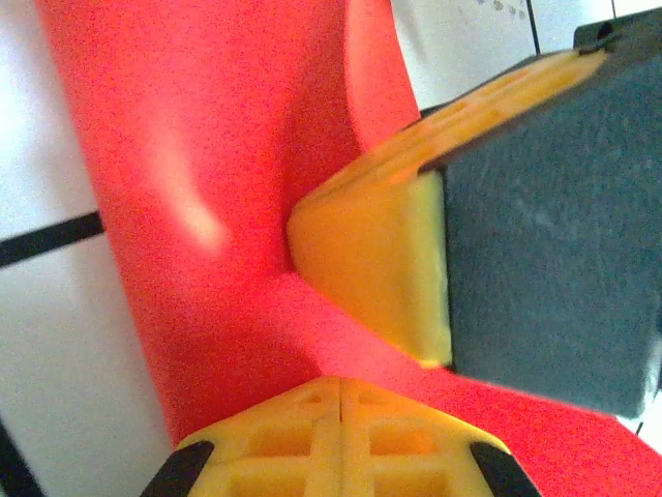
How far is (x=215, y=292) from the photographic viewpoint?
81 mm

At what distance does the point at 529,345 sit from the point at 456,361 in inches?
0.45

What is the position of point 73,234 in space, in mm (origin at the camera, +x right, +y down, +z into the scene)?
(-42, -3, 66)

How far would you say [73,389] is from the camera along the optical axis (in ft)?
0.216

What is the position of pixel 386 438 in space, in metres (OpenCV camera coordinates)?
(0.010, 0.033, 0.072)

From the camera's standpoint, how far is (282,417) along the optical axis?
7.2 cm

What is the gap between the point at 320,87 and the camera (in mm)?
97

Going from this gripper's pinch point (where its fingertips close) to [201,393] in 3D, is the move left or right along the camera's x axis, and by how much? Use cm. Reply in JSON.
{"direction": "left", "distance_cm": 2.6}

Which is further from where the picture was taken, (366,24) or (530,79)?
(366,24)

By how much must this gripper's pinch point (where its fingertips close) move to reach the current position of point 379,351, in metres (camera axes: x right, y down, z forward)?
(0.012, -0.008, 0.013)

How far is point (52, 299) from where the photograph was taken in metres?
0.064

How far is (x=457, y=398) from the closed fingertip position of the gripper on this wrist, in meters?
0.051

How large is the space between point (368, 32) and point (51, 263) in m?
0.091

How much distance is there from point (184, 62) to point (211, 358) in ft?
0.187

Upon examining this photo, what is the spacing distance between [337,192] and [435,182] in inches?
0.97

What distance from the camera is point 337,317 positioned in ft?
0.326

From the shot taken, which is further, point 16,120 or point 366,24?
point 366,24

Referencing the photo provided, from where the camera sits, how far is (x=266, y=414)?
0.073 meters

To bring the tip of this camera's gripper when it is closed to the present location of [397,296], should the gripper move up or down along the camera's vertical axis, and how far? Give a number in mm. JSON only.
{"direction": "up", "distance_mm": 27}

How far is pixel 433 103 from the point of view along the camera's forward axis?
12.3 centimetres

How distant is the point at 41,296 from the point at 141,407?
2.5cm

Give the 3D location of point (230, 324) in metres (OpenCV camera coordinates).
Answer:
(-0.020, 0.015, 0.082)

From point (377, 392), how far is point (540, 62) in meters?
0.074

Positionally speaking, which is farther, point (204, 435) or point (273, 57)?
point (273, 57)

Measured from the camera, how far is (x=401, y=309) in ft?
0.220
